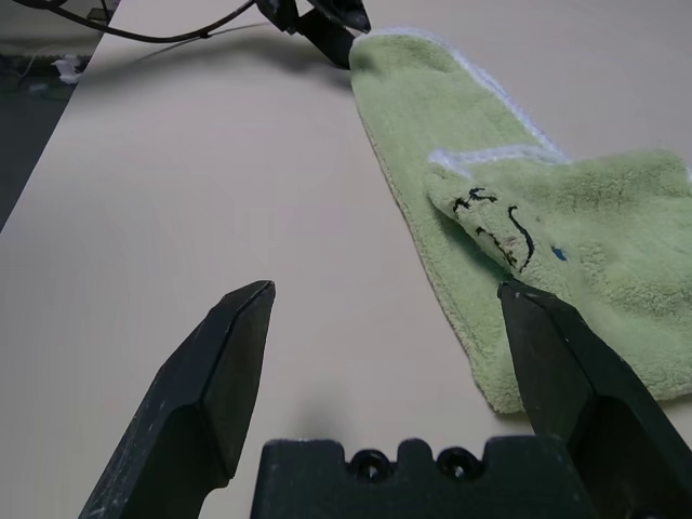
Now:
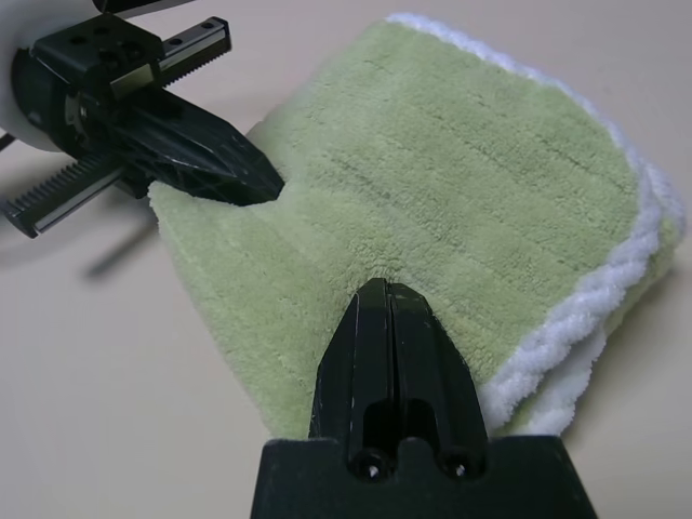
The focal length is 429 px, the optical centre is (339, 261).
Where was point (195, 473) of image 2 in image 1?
[349, 258]
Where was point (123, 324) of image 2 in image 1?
[309, 182]
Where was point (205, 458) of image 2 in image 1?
[355, 254]
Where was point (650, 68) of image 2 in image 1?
out of view
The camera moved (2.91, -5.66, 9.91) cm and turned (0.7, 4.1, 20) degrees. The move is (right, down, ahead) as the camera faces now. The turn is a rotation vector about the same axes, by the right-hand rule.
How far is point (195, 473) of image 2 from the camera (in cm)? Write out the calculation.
In image 1: (349, 258)
Lens distortion: small
Without the rotation = (349, 258) rotated by (-0.7, -4.1, -20) degrees = (318, 265)
Parallax in y = 265 - 473 = -208 px
Pixels from centre = 265 - 261 = 4 px
Depth = (focal length · move down - pixels from centre · move ahead) / parallax = (429 · (-5.66) - 4 · 9.91) / (-208) = (-2428.14 - 39.64) / (-208) = -2467.78 / (-208) = 11.9 cm
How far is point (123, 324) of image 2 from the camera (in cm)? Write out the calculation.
In image 1: (309, 182)
Lens distortion: small
Without the rotation = (309, 182) rotated by (-0.7, -4.1, -20) degrees = (254, 207)
Parallax in x = 254 - 123 = 131 px
Pixels from centre = 254 - 339 = -85 px
Depth = (focal length · move right - pixels from centre · move ahead) / parallax = (429 · 2.91 - (-85) · 9.91) / 131 = (1248.39 - (-842.35)) / 131 = 2090.74 / 131 = 16.0 cm
